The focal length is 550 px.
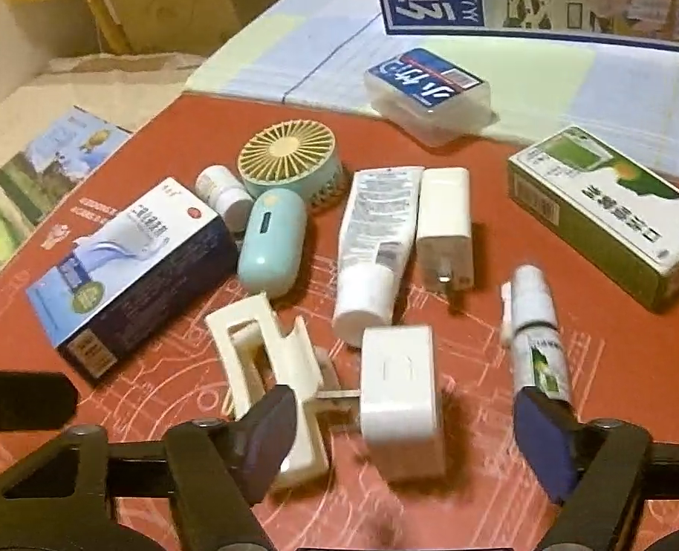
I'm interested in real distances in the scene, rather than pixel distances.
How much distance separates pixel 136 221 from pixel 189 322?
0.068m

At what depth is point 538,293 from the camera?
24.6cm

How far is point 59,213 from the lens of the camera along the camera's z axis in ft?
1.374

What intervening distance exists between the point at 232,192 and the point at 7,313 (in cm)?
19.5

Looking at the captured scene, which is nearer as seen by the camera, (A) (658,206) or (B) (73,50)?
(A) (658,206)

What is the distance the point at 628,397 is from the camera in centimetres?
22.0

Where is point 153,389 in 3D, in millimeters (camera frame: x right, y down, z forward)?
(-101, 61, 285)

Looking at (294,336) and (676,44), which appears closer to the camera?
(294,336)

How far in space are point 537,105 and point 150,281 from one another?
0.922ft

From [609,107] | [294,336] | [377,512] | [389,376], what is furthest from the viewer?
[609,107]

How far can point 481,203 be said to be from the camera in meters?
0.321

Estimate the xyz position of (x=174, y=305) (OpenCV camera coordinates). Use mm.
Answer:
(-95, 17, 309)

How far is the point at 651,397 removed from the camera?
0.217 metres

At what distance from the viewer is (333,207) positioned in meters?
0.345

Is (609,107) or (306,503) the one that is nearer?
(306,503)

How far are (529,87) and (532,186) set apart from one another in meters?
0.132

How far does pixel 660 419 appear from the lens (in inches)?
8.23

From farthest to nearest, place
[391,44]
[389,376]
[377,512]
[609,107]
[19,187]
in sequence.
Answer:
[19,187] > [391,44] > [609,107] > [377,512] > [389,376]

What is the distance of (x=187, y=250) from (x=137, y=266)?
0.096ft

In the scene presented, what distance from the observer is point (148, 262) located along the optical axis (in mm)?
290

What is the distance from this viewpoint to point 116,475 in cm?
8.5

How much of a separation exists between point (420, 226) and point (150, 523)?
18.8 cm

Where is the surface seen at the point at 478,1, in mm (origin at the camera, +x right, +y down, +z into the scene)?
(111, -229, 414)
